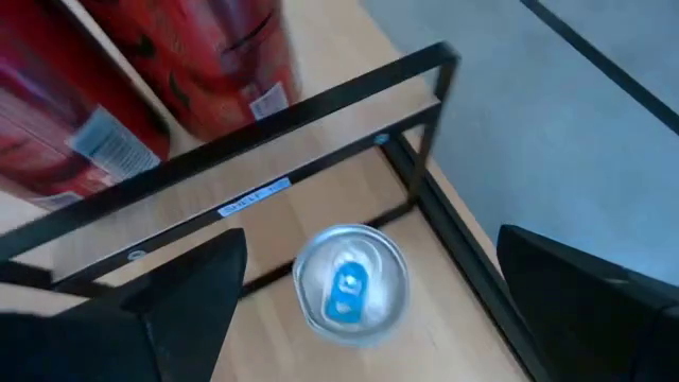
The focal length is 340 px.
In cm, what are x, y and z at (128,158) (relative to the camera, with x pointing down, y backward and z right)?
(-1.4, -14.1, -8.7)

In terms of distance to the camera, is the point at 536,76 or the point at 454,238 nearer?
the point at 454,238

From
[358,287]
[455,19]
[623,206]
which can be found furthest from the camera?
[455,19]

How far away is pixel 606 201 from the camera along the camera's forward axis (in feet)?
3.67

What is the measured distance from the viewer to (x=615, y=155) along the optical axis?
46.66 inches

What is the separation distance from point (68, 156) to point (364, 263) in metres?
0.12

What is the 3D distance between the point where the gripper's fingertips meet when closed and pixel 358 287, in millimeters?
48

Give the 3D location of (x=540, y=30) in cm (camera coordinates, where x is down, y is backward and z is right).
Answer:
(-68.7, -145.6, 85.1)

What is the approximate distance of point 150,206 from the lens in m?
0.16

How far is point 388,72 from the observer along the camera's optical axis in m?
0.14

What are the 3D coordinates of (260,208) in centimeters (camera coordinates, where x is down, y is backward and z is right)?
(1.5, -31.7, -7.3)

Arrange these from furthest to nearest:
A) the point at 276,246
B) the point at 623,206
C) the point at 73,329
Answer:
the point at 623,206 > the point at 276,246 > the point at 73,329

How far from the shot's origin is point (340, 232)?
0.528 ft

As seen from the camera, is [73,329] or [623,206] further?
[623,206]

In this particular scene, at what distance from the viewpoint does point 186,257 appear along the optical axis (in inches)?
3.23

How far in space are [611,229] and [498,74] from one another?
0.69m

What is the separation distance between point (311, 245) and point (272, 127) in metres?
0.06

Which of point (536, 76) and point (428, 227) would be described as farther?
point (536, 76)

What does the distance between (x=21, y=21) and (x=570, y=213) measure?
1.32 meters

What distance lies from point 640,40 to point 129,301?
6.368 feet

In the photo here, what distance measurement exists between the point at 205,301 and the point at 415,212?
245 mm

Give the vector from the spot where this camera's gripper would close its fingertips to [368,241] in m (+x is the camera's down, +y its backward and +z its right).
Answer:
(0.004, -0.050, 0.002)

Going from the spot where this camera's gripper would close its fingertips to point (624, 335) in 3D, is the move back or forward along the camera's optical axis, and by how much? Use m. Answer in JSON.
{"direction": "back", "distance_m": 0.043}

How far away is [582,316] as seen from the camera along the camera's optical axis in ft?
0.24

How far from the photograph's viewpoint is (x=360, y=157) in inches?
13.06

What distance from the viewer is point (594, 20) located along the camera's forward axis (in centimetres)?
146.1

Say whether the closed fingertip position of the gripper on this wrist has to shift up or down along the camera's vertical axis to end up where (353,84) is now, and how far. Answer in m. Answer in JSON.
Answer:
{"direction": "up", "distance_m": 0.062}
